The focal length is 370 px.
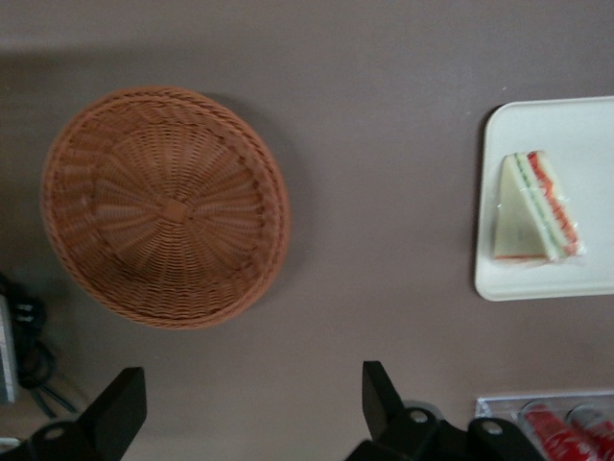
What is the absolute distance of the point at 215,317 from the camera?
475mm

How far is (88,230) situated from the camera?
47.6 cm

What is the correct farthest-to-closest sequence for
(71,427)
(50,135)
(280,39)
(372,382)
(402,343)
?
(402,343), (50,135), (280,39), (372,382), (71,427)

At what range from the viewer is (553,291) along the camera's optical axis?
52.5 centimetres

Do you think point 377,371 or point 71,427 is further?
point 377,371

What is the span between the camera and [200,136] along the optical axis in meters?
0.45

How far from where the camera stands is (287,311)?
534mm

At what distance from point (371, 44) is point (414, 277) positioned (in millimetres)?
305

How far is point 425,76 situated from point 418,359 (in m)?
0.40

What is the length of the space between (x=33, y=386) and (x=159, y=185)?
36.7cm

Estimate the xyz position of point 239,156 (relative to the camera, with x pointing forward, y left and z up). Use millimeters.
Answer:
(460, 87, 98)

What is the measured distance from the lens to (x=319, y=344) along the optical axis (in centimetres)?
54.9

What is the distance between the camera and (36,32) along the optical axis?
0.43m

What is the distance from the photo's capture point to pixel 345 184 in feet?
1.59

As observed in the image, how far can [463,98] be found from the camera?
456 millimetres

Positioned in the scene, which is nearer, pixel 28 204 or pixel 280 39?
pixel 280 39

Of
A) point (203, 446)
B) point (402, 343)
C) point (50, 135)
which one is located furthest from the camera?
point (203, 446)

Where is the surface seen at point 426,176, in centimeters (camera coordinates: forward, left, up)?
(48.2, -15.1, 7.7)

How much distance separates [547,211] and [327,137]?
0.925 feet

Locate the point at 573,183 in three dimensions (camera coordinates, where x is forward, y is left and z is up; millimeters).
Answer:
(483, -344, 67)

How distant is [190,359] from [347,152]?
37.8 centimetres

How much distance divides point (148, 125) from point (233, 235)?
0.17 meters
